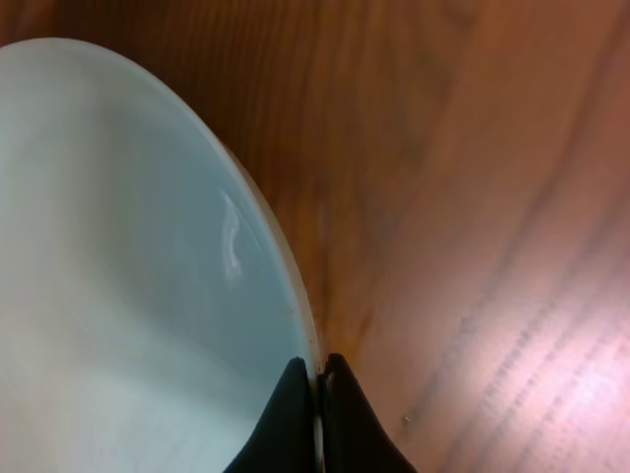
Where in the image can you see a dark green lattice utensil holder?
I can't answer that: there isn't a dark green lattice utensil holder in the photo.
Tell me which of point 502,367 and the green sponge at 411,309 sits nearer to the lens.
I don't see the green sponge anywhere in the frame.
I need the actual distance from point 264,150 to the pale mint plate at 87,264, not the on-screen one. Measure in centimetres. Roughly is fine.
Estimated: 9 cm.
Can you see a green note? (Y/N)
N
